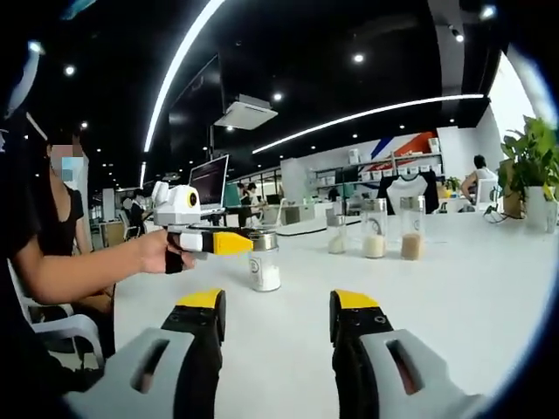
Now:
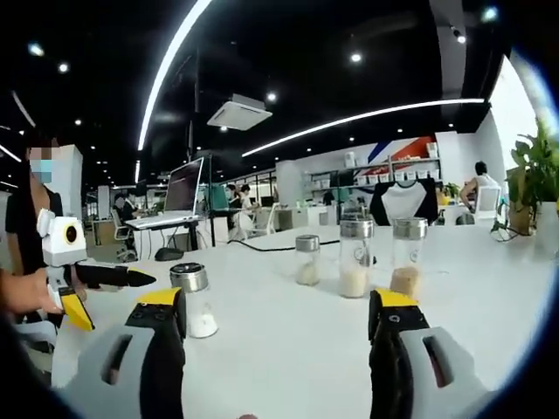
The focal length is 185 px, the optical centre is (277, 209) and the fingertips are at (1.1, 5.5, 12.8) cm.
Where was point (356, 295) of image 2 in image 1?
[377, 256]
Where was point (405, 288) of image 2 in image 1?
[413, 248]
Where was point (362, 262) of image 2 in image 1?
[379, 233]
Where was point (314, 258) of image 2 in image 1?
[341, 231]
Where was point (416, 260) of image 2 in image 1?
[418, 229]
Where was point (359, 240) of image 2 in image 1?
[376, 214]
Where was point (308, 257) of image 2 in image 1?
[337, 232]
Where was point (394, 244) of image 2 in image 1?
[402, 216]
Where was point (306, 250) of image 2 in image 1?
[336, 225]
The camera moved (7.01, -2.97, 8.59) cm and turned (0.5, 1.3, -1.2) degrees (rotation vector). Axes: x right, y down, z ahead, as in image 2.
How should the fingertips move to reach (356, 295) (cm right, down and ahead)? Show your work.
Match in image 1: (377, 256)
Lens distortion: too large to triangulate
Depth by eye ≈ 24.0 cm
Right of the camera ≈ 12.0 cm
Down from the camera ≈ 13.1 cm
From the fingertips = (right, down, depth) − fingertips = (12.0, 13.1, 24.0) − (1.1, 5.5, 12.8) = (10.9, 7.6, 11.2) cm
Between the fingers? no
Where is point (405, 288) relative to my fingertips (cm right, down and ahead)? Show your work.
Match in image 1: (413, 248)
Lens distortion: too large to triangulate
Depth by eye ≈ 19.1 cm
Right of the camera ≈ 17.6 cm
Down from the camera ≈ 10.9 cm
From the fingertips = (right, down, depth) − fingertips = (17.6, 10.9, 19.1) − (1.1, 5.5, 12.8) = (16.5, 5.4, 6.3) cm
Between the fingers? no
